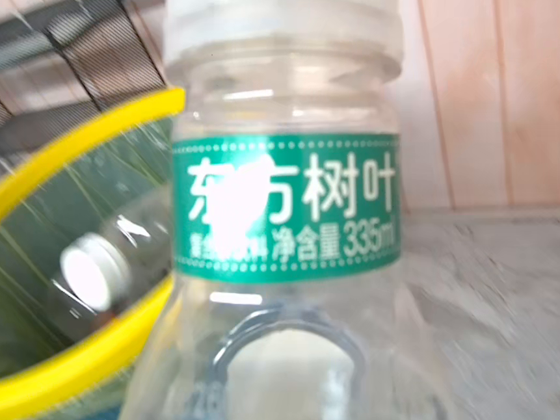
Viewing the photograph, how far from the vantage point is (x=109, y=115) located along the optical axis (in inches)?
15.95

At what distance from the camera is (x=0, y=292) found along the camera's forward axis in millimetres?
358

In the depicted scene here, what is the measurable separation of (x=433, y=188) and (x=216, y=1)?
57.1 cm

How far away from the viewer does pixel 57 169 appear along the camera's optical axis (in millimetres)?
404

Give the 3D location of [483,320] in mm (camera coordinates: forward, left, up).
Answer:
(463, -216, -108)

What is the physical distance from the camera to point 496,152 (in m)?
0.529

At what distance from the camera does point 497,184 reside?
55.7cm

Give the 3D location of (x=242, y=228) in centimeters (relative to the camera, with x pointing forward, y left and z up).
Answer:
(6.5, 0.6, -0.2)

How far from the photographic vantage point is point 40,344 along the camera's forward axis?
0.360 meters

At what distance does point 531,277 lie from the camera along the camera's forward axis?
473 mm

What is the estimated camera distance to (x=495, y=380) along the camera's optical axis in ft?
1.382

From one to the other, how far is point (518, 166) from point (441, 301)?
7.53 inches

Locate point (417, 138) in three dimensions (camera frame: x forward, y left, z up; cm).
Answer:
(55.2, -17.8, 8.9)

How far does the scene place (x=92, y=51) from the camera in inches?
24.63

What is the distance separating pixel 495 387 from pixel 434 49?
33.2 cm

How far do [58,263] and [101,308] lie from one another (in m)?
0.157

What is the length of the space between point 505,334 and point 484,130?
22.1 cm

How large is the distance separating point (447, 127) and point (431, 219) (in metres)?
0.119
